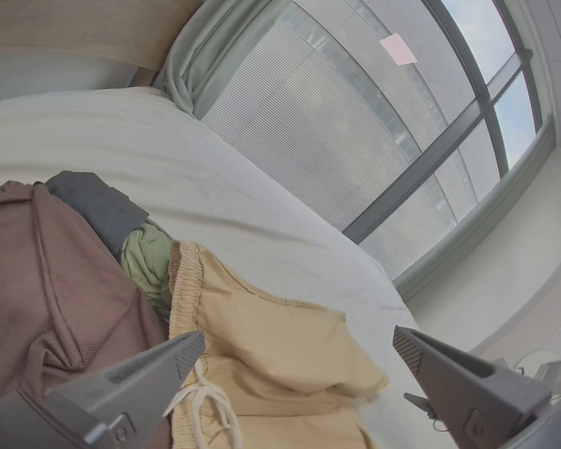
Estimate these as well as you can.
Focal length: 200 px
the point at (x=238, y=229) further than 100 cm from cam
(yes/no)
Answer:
No.
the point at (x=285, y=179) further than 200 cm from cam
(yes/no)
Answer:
No.
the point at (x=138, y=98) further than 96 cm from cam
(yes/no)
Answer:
No.
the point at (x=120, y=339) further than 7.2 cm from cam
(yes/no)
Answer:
Yes.
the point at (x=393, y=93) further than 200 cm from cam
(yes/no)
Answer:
No.
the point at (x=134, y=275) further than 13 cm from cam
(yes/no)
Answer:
Yes.
